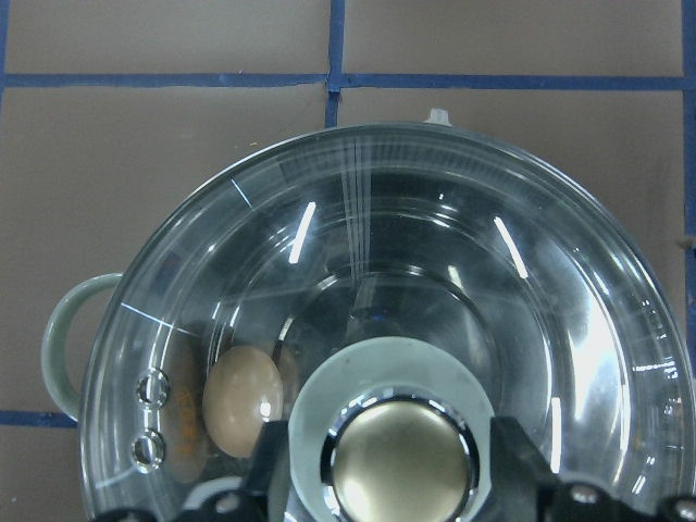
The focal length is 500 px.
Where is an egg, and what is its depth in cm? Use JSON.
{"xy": [243, 394], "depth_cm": 22.9}
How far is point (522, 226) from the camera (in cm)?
21.5
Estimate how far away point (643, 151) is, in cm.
33.5
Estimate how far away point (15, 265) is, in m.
0.349
